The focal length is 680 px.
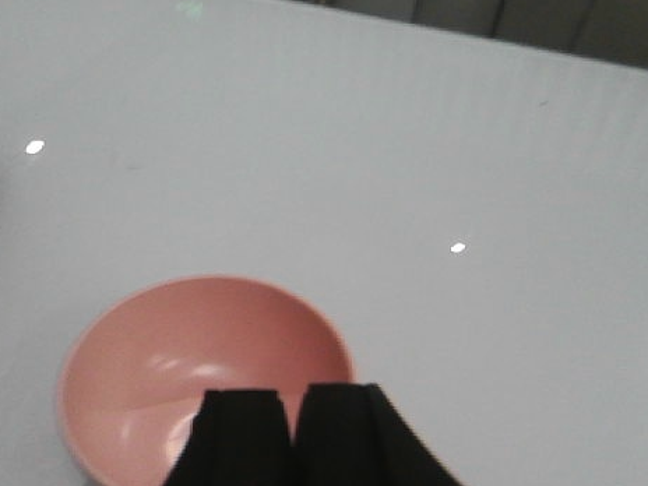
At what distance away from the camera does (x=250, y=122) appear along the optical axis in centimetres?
62.6

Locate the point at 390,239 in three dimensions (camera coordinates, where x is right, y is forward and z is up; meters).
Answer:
(0.049, 0.512, 0.003)

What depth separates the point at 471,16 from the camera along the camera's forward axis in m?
0.99

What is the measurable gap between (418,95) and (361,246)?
252 mm

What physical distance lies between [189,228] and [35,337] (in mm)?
137

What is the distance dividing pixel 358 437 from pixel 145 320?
0.30m

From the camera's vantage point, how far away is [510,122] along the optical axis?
26.29 inches

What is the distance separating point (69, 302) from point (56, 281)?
0.02 metres

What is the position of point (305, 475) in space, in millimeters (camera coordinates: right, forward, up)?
(-3, 96, -33)

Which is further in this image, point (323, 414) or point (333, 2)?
point (333, 2)

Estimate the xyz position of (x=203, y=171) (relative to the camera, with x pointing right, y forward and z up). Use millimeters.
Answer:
(-99, 558, 59)

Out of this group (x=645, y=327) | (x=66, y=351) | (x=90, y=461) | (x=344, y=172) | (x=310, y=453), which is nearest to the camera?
(x=310, y=453)

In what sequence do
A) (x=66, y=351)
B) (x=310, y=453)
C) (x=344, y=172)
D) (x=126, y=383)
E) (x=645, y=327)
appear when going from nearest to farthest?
(x=310, y=453) → (x=126, y=383) → (x=66, y=351) → (x=645, y=327) → (x=344, y=172)

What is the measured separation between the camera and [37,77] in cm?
65.2

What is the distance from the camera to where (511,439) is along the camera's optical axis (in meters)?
0.39

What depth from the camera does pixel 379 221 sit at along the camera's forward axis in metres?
0.53

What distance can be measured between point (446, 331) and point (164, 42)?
0.47 metres

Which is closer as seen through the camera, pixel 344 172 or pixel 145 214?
pixel 145 214

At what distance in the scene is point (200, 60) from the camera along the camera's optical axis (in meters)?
0.71

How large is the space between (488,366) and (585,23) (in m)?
0.70

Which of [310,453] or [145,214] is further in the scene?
[145,214]

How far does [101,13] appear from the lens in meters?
0.78

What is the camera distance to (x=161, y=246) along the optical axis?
0.48m
